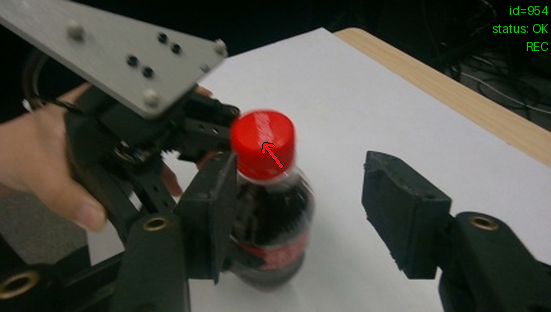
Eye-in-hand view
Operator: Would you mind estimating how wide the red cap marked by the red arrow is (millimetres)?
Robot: 30
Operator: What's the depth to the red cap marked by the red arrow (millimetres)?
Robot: 126
